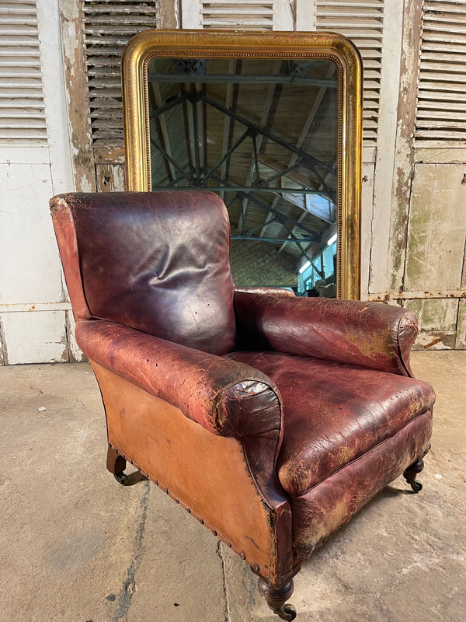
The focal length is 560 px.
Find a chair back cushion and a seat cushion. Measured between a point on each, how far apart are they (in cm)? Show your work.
Chair back cushion: at (157, 263), depth ≈ 162.0 cm
Seat cushion: at (335, 412), depth ≈ 130.6 cm
Offset in the image plane ≈ 58.6 cm
Depth offset = 162.0 - 130.6 = 31.4 cm
Distance = √(offset in the image plane² + depth offset²) = √(58.6² + 31.4²) = 66.5 cm
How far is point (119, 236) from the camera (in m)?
1.562
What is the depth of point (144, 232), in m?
1.603
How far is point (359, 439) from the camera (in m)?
1.293
